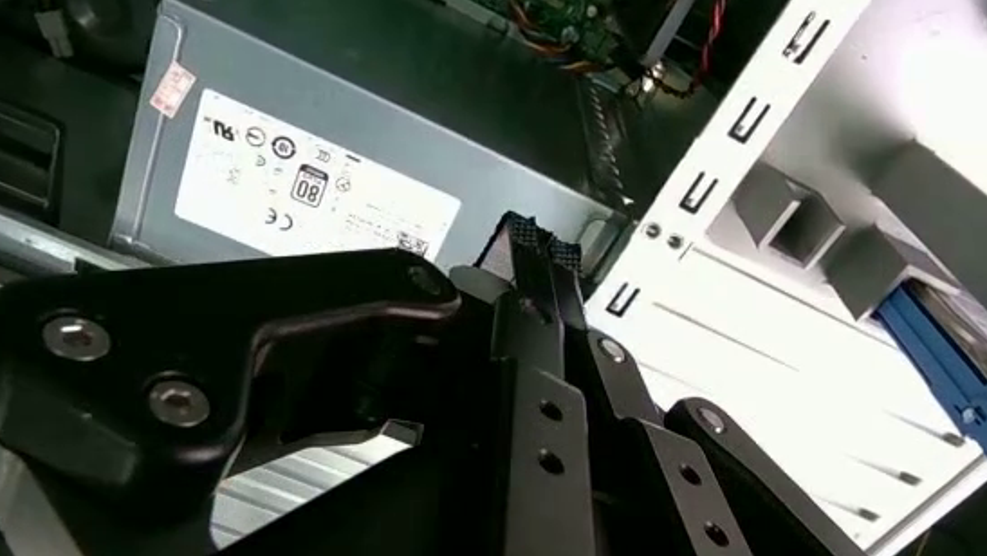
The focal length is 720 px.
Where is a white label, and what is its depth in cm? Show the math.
Pixel: (269, 186)
Endpoints: (188, 150), (433, 257)
Size in the image = √((433 − 188)² + (257 − 150)²) = 267 px
Actual size ≈ 7.7 cm
Depth = focal length × actual size ÷ size in the image = 720 × 7.7 ÷ 267 = 20.8 cm
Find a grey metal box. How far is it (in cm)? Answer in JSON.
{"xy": [322, 107], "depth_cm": 19.6}
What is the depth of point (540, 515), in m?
0.07
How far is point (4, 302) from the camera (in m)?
0.07
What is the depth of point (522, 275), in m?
0.14
